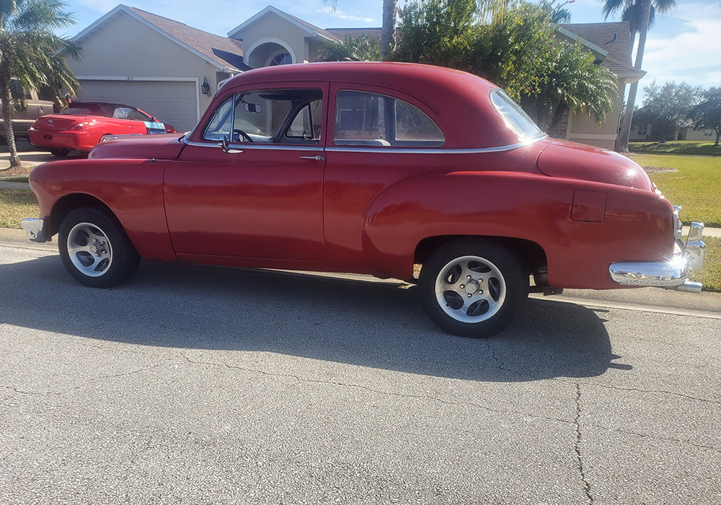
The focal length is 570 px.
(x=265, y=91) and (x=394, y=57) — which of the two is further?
(x=394, y=57)

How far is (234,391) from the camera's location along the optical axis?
333cm

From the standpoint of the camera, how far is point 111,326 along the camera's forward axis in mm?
4266

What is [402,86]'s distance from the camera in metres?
4.27

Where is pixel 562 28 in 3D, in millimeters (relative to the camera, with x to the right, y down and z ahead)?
(7618, -8433, 21656)

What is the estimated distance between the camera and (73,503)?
2352 millimetres

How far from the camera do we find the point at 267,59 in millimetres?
20922

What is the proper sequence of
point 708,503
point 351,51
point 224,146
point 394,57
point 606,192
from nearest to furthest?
point 708,503
point 606,192
point 224,146
point 394,57
point 351,51

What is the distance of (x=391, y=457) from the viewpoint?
272cm

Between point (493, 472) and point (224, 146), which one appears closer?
point (493, 472)

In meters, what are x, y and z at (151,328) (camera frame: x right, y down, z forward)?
(-1.55, 0.56, 4.26)

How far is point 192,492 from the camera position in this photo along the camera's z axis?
2.44 metres

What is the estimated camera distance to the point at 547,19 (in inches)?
494

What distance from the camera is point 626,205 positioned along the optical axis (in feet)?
12.0

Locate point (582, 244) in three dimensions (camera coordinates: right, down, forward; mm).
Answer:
(1455, -54, 3762)

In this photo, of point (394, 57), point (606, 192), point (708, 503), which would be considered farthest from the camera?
point (394, 57)

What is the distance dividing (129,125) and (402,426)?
48.2 ft

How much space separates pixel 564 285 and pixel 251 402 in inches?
86.8

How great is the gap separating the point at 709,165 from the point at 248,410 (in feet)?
87.9

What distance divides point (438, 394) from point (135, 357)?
6.44 feet

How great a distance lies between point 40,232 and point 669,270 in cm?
515

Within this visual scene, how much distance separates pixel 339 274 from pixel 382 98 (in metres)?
2.15

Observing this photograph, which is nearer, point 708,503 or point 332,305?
point 708,503
